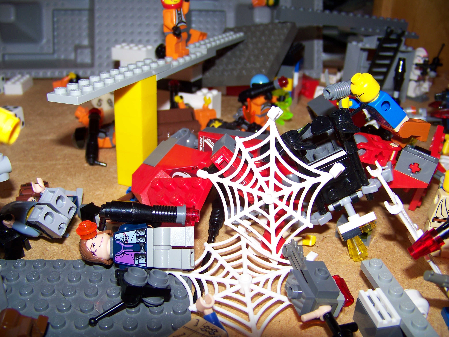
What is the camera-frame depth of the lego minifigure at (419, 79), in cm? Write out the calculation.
Opposite edges: (422, 47), (414, 99)
Actual span across the line of sight: about 4.5 cm
Span in pixels = sqrt((422 - 414)^2 + (99 - 47)^2) = 53 px
Focal length: about 470 px
Depth = focal length * actual span / span in pixels = 470 * 4.5 / 53 = 39.9 cm
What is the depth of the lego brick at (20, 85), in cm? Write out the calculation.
Opposite edges: (3, 84), (33, 84)
Actual span across the line of sight: about 2.6 cm
Span in pixels = 33 - 3 = 30 px
Depth = focal length * actual span / span in pixels = 470 * 2.6 / 30 = 40.7 cm
